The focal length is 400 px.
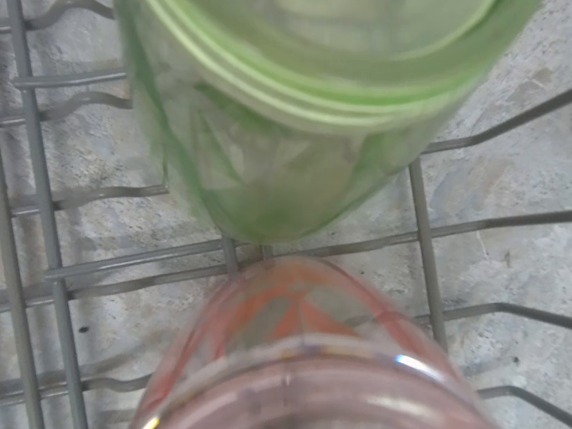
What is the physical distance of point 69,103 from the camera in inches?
5.72

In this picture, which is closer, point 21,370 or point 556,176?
point 21,370

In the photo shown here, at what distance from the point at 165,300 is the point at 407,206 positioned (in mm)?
94

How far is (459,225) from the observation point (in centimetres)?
15.4

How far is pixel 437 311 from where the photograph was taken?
148 millimetres

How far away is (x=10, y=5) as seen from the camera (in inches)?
5.66

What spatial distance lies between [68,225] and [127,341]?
4.3 cm

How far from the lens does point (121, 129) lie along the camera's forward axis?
0.479ft

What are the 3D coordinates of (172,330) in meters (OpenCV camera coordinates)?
(-0.040, 0.039, 0.143)

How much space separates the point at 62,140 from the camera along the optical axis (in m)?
0.144

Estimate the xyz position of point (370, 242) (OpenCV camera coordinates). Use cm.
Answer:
(3.2, 1.0, 15.0)

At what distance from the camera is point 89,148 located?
0.476 feet

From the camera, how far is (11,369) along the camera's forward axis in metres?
0.139

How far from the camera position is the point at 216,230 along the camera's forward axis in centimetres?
14.6

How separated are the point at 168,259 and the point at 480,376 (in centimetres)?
12.5

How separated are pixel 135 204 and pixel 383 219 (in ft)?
0.294

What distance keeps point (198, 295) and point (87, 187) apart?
0.052 metres

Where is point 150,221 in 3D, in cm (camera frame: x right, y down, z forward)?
(-4.8, 0.3, 14.5)
